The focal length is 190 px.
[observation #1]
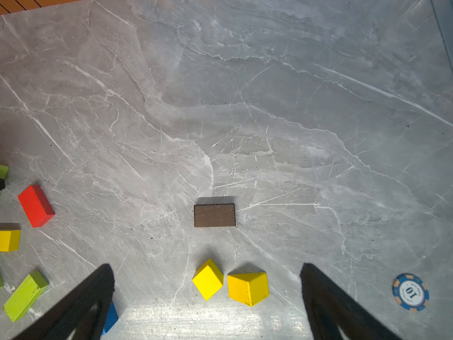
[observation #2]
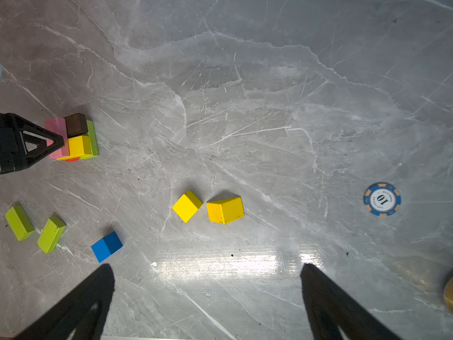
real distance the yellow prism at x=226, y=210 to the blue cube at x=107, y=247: 207 millimetres
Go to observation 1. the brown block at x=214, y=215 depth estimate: 277 millimetres
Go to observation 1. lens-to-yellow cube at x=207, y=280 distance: 251 millimetres
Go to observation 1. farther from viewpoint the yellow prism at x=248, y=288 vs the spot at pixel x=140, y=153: the spot at pixel x=140, y=153
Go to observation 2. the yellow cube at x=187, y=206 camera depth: 274 millimetres
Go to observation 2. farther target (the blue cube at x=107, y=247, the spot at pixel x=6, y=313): the spot at pixel x=6, y=313
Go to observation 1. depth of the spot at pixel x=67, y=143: 308 millimetres
